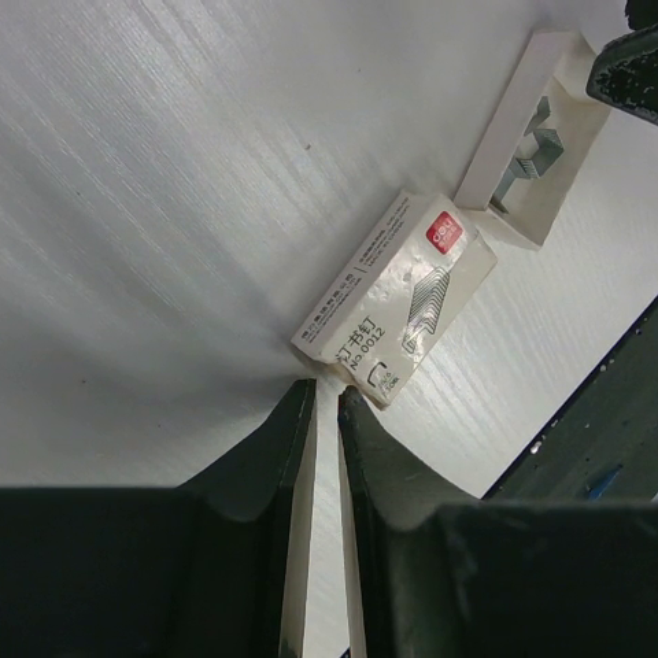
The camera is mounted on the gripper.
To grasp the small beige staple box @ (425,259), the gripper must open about 31 mm.
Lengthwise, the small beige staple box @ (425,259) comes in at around 49 mm.
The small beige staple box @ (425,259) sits 136 mm from the camera.
